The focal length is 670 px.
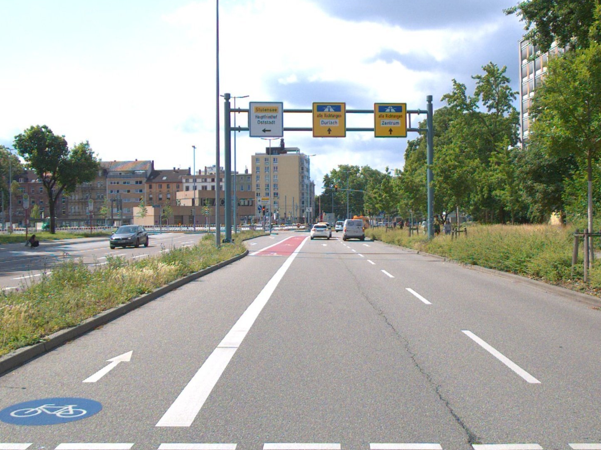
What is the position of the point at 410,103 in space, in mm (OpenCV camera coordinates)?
(5809, -6128, 35227)

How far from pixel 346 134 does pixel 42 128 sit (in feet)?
149

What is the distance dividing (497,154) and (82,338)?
51.6 metres

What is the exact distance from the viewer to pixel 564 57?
575 inches

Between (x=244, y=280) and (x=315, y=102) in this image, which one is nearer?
(x=244, y=280)

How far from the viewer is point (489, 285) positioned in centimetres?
1567

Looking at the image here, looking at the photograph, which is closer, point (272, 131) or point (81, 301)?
point (81, 301)

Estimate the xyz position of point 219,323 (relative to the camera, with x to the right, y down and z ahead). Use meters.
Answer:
(-1.16, 1.34, 9.80)

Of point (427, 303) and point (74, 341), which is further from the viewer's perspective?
point (427, 303)

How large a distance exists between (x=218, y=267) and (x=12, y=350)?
13.6m

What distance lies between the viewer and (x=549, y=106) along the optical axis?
47.6ft

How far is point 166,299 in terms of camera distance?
12565 millimetres

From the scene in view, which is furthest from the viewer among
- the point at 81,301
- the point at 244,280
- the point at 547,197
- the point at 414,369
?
the point at 547,197

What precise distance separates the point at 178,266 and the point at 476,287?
22.7ft

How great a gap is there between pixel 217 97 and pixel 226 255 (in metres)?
8.98

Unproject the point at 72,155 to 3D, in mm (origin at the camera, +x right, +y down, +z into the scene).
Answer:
(-24038, -7004, 72806)

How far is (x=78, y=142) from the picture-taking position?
73494 millimetres

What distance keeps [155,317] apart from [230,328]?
5.27ft

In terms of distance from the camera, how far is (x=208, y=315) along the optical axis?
10.6 metres

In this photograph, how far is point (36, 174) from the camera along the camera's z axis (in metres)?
72.0

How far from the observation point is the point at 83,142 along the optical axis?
73582 millimetres

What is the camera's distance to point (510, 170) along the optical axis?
55.2 meters

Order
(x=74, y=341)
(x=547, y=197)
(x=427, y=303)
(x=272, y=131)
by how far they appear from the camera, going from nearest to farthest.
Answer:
(x=74, y=341)
(x=427, y=303)
(x=272, y=131)
(x=547, y=197)
